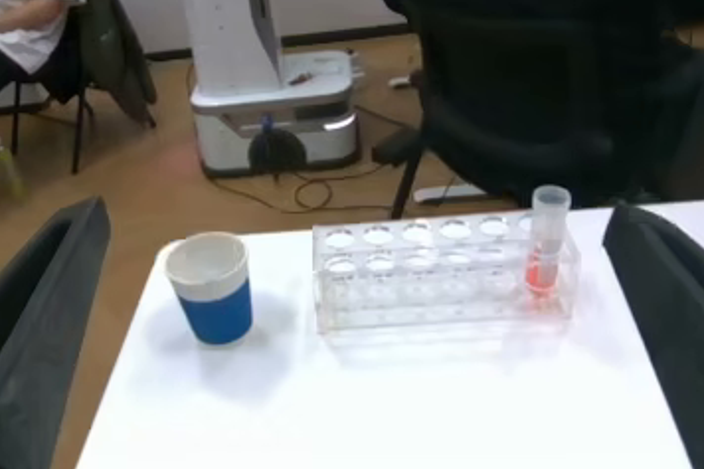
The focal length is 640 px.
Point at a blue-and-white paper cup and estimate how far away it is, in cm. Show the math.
Pixel: (208, 274)
Edge pixels: (204, 234), (214, 344)
Apparent span = √((214 - 204)² + (344 - 234)²) = 110 px
Physical span ≈ 10.5 cm
Depth = focal length · physical span / apparent span = 640 · 10.5 / 110 = 61.1 cm
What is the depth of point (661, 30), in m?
1.055
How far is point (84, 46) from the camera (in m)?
2.407
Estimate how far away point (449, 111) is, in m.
1.379
